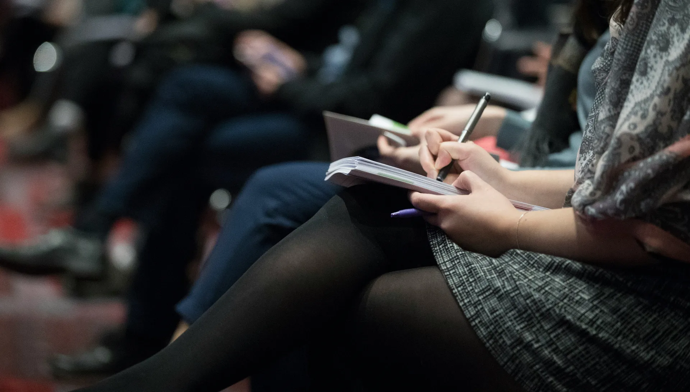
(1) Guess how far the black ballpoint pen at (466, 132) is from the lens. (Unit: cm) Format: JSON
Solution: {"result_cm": 129.7}
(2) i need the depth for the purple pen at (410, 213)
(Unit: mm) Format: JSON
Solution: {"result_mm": 1176}
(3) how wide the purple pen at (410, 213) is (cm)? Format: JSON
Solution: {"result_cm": 1.0}
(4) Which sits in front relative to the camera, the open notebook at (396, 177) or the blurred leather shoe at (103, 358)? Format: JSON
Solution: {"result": "open notebook"}
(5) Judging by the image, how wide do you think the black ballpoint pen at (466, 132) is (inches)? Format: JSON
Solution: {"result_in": 0.5}
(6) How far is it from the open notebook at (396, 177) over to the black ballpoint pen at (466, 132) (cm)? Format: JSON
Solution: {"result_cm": 19.1}
